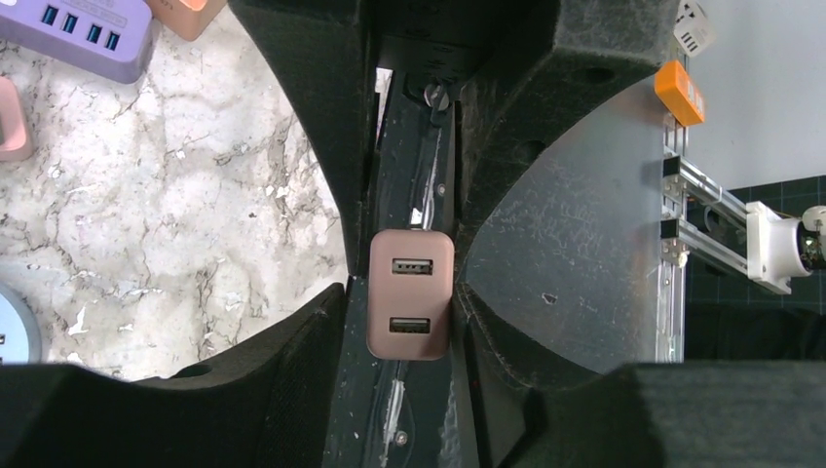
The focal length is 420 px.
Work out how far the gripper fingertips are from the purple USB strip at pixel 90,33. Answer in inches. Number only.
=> 10.7
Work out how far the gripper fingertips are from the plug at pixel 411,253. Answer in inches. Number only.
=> 1.0
